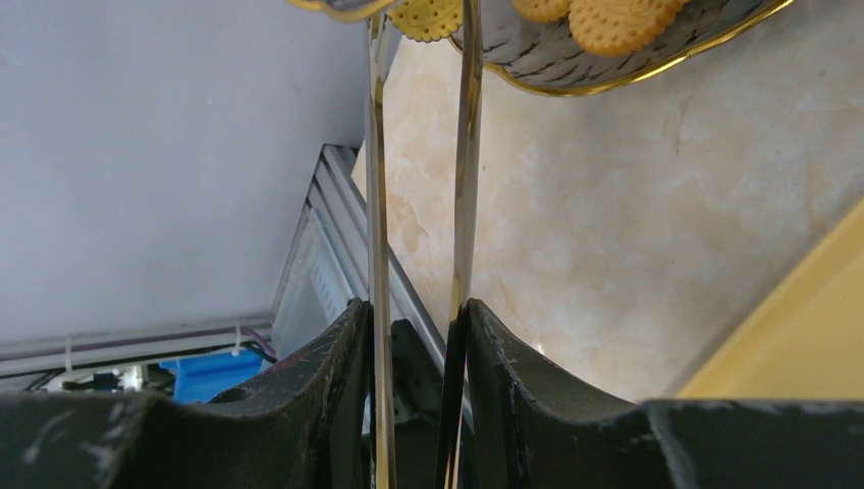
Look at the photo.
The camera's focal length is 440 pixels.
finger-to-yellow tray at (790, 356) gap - 13 centimeters.
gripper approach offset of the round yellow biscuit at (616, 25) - 10 centimeters.
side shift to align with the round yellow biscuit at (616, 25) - Right 8 centimeters.
